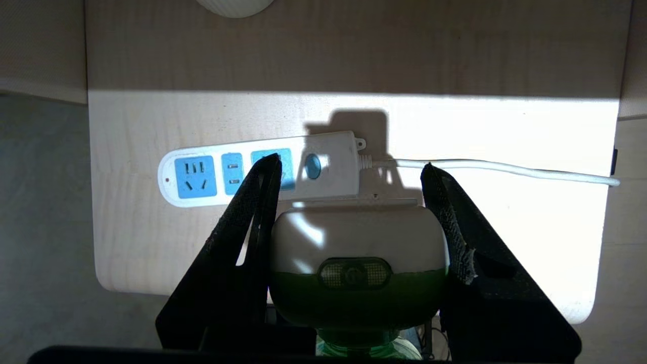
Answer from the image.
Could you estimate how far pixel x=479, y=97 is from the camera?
About 27.8 cm
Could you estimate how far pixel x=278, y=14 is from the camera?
About 28.3 cm
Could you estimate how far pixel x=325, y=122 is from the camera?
About 29.1 cm
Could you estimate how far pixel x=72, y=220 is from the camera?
About 125.2 cm
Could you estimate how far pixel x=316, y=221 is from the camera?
About 8.3 cm
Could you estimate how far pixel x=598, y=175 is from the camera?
About 27.9 cm
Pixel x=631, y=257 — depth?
About 103.9 cm
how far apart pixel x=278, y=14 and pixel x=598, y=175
About 31.1 cm
